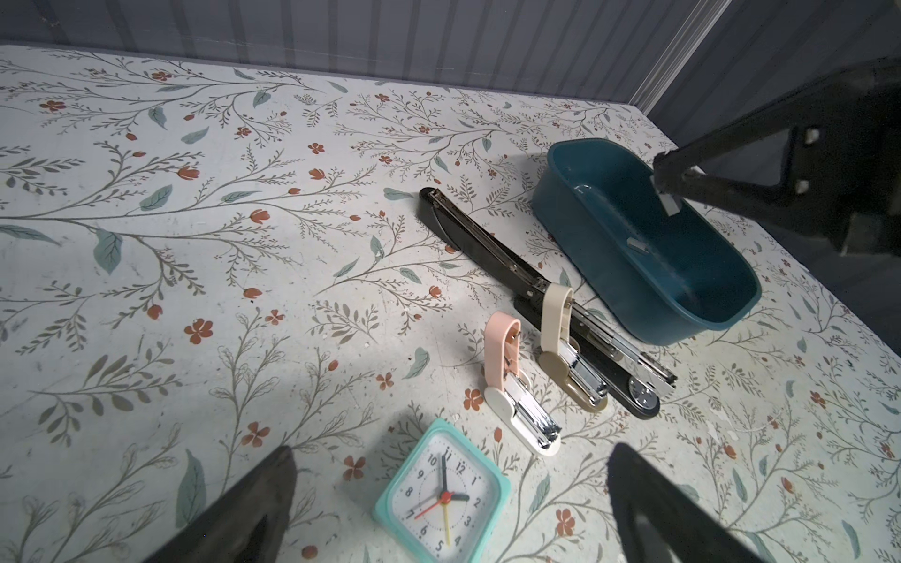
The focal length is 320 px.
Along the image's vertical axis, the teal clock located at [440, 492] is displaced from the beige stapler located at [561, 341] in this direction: down.
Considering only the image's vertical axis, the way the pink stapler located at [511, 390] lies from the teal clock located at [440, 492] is up.
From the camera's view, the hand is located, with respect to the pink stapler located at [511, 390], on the left.
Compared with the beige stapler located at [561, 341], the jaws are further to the left in the image.
